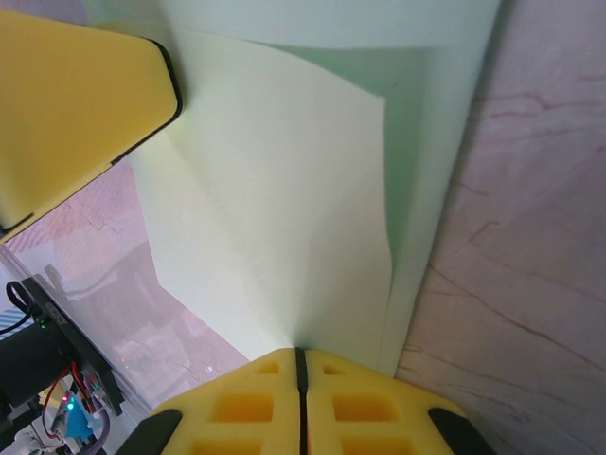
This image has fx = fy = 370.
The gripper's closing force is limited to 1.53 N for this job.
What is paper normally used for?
Writing, drawing or printing on
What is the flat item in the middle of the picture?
A pale sheet of paper
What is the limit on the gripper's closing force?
1.53 N
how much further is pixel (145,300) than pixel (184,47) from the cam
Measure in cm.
8.9 cm
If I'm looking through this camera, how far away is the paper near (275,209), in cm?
7.7 cm
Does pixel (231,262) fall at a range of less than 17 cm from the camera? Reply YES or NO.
YES
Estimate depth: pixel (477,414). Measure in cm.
6.4 cm
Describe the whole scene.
A pale sheet of paper lies over a light green sheet on a pinkish, veined surface. Yellow gripper fingers reach in from the bottom edge, and another yellow object with black edging is at the upper left. Some black equipment with coloured wires is visible at the lower left.
